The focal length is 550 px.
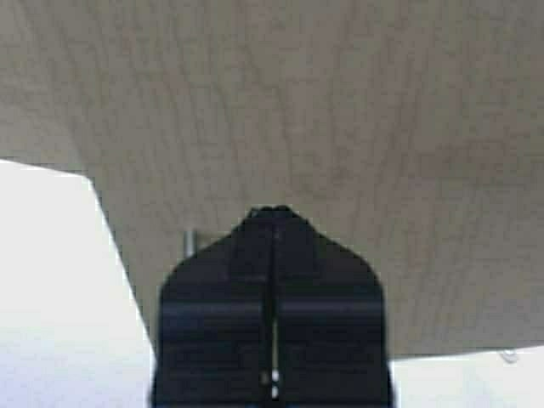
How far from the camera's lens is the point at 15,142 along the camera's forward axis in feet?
1.498

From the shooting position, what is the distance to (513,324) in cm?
35.3

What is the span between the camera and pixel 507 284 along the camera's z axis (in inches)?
12.79

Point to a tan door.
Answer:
(340, 127)
